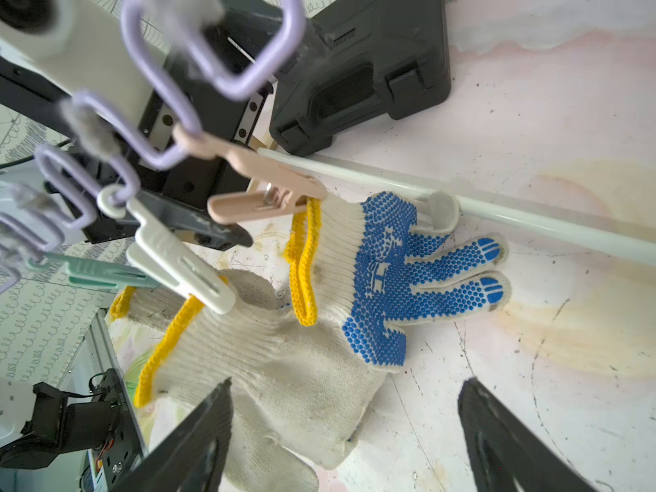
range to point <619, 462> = 6.1 in
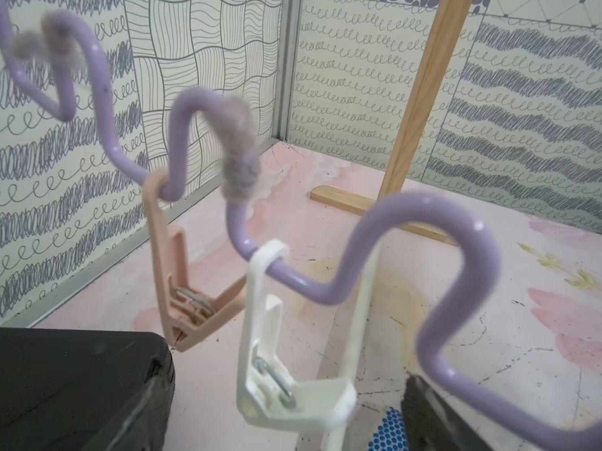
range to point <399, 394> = 10.3 in
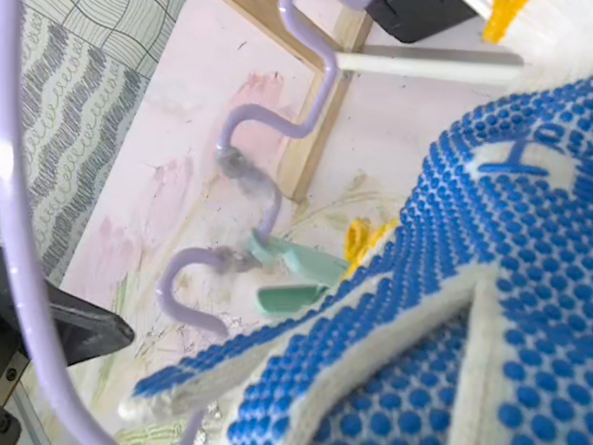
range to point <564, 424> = 3.8 in
